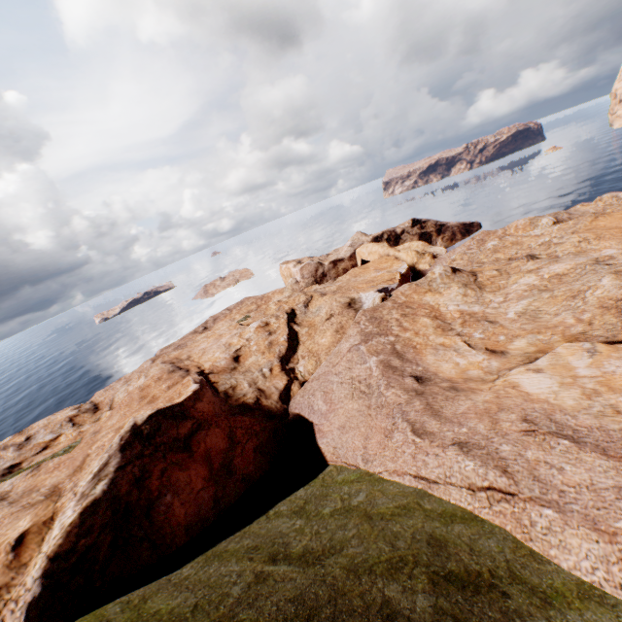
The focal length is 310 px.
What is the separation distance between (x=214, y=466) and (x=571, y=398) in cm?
2112

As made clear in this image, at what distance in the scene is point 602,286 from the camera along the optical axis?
22766 millimetres

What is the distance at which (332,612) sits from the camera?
9.52 meters

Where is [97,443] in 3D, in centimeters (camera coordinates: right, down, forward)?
(-1503, 934, 2191)

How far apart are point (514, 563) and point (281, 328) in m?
34.6

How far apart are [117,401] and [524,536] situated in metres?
42.7

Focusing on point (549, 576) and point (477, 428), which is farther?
point (477, 428)

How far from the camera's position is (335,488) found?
18.2 metres

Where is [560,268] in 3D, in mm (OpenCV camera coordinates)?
(23521, -3989, 29344)

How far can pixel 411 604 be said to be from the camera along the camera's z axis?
9898 millimetres

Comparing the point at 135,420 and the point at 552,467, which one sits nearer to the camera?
the point at 552,467

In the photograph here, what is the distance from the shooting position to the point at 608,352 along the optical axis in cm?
1822

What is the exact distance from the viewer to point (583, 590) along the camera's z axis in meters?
10.3

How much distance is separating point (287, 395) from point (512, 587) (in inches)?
914

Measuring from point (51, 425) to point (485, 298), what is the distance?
49.5 m

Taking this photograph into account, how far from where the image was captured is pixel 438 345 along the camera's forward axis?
26234 millimetres

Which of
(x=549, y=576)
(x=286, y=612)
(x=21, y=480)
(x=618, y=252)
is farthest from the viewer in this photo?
(x=618, y=252)

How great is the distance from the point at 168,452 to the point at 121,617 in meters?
8.89

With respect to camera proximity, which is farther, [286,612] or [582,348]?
[582,348]

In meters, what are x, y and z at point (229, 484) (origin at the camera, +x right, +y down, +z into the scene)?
(-5.25, 11.23, 20.12)

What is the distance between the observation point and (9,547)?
12.3 m

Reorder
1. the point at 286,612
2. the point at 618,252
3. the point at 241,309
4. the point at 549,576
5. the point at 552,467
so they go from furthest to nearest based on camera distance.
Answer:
the point at 241,309
the point at 618,252
the point at 552,467
the point at 549,576
the point at 286,612

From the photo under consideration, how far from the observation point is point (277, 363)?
117ft
